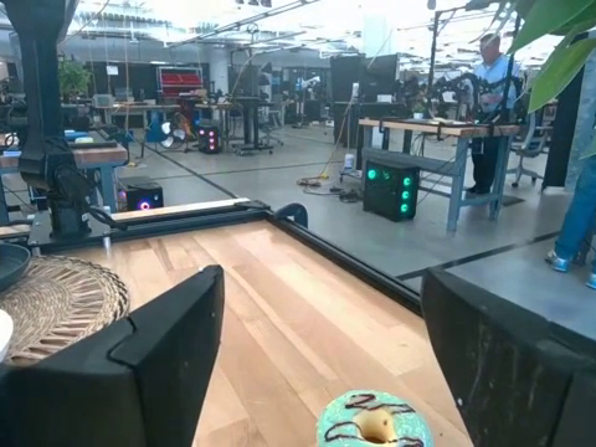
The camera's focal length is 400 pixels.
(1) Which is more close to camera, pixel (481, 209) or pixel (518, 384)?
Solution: Pretty sure it's pixel (518, 384).
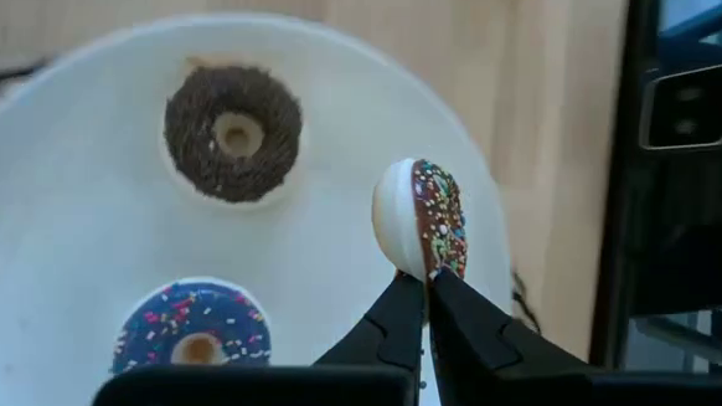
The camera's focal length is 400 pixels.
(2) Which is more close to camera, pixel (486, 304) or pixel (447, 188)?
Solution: Pretty sure it's pixel (486, 304).
